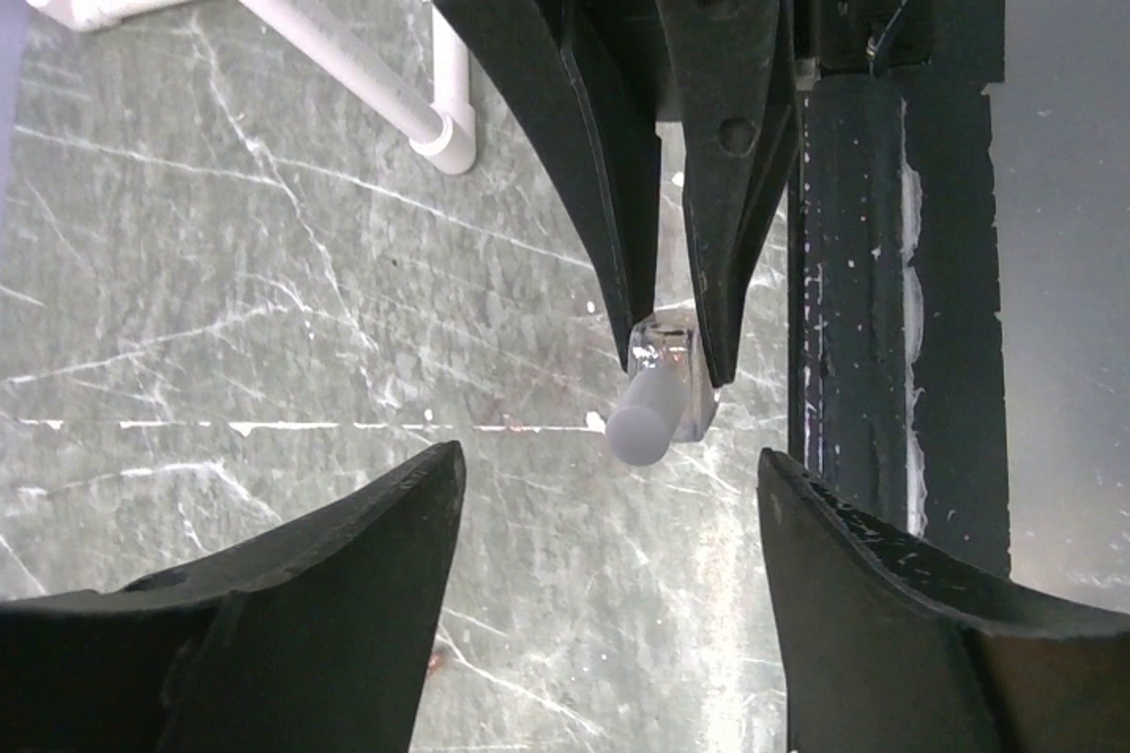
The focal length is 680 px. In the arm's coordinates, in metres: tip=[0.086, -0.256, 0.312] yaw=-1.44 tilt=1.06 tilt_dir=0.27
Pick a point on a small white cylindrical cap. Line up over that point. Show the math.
Small white cylindrical cap: pixel (643, 422)
Where the gripper would land: (621, 464)
Error right in the picture ≈ 0.005 m
Error up in the picture ≈ 0.010 m
Picture right, in the arm's axes = (cos(yaw), sin(yaw)) = (cos(-1.44), sin(-1.44)) = (0.130, -0.991)
Picture up, in the arm's axes = (-sin(yaw), cos(yaw)) = (0.991, 0.130)
Move = error right × picture right + error up × picture up = 0.005 × (0.130, -0.991) + 0.010 × (0.991, 0.130) = (0.011, -0.004) m
Goal = tip + move = (0.086, -0.256) + (0.011, -0.004) = (0.097, -0.260) m
Length of the move = √(0.011² + (-0.004)²) = 0.012 m
Lined up already (within 0.02 m)? 0.012 < 0.02, so yes
